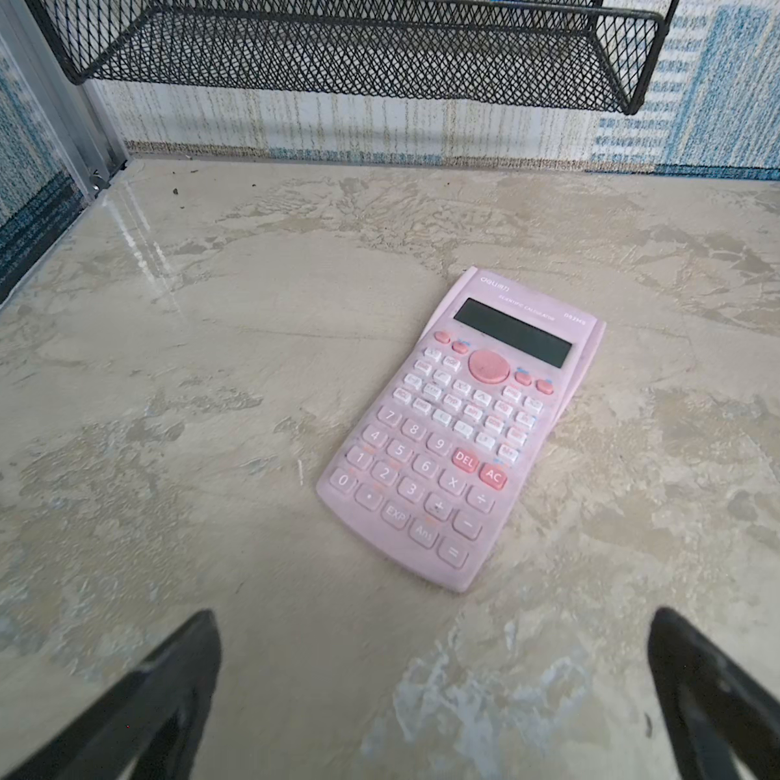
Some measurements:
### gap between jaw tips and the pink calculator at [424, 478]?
The pink calculator lies roughly 8.6 cm from the fingertips.

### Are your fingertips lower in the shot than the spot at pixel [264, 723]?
No.

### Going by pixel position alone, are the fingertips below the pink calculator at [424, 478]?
Yes.

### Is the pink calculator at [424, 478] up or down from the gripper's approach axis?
To aim directly at the pink calculator at [424, 478], the end effector must shift, in its own frame, down.

